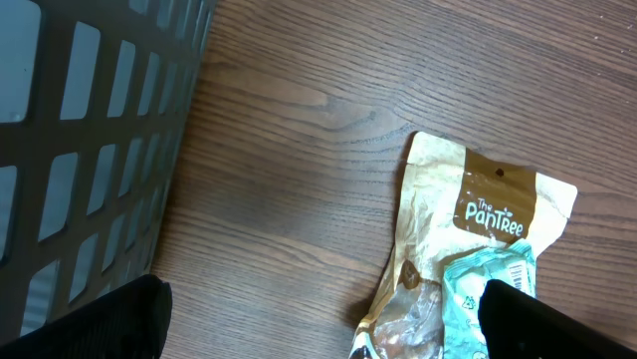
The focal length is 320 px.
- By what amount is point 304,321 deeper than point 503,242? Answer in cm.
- About 4.3 cm
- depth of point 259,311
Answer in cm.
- About 28.7 cm
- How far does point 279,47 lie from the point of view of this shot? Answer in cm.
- About 24.5 cm
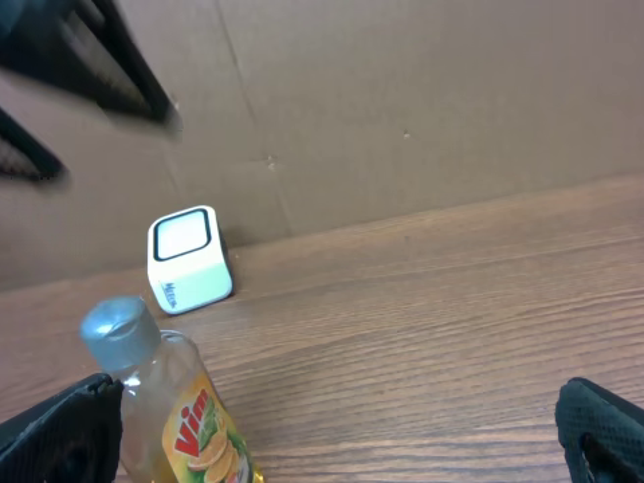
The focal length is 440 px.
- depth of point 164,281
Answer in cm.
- About 51.8 cm
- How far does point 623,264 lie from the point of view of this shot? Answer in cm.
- About 39.3 cm
